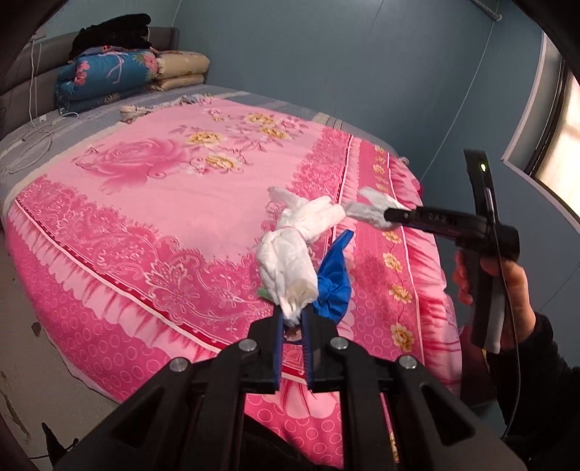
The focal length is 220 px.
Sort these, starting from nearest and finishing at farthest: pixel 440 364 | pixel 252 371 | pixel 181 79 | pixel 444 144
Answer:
1. pixel 252 371
2. pixel 440 364
3. pixel 181 79
4. pixel 444 144

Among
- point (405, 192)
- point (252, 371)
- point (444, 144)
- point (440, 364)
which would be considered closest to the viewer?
point (252, 371)

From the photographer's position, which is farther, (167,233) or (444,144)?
(444,144)

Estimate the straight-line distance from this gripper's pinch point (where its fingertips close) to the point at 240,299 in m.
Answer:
0.165

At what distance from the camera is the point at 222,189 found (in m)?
0.440

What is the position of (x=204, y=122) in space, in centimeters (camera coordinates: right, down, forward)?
(-31.6, -46.3, 69.5)

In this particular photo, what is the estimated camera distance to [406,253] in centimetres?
46.6

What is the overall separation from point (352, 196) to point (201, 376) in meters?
0.571

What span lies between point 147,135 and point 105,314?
23.68 inches

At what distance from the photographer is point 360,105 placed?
1.408 m

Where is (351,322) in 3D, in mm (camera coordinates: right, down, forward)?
(87, 107, 293)

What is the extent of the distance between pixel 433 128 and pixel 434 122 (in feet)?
0.184

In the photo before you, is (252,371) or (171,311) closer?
(252,371)

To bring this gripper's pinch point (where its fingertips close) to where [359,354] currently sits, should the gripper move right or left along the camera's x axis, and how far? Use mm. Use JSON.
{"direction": "right", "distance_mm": 26}

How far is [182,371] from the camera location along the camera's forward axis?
63 mm

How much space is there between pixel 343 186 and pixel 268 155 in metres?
0.234

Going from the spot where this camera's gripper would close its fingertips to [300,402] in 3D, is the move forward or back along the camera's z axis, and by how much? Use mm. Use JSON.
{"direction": "forward", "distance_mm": 66}

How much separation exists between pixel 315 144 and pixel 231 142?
0.317 meters

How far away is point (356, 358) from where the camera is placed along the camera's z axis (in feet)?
0.235

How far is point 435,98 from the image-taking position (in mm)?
1137

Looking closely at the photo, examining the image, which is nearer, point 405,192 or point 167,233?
point 167,233

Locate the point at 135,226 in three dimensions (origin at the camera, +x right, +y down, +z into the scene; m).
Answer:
(-0.253, -0.032, 0.300)

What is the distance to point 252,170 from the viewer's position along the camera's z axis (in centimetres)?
53.0

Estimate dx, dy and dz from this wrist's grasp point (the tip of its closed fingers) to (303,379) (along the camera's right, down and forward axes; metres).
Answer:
(0.016, 0.112, 0.084)

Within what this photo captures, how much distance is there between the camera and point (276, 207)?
0.445 meters

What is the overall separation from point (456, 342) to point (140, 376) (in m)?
0.509

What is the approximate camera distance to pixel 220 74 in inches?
58.61
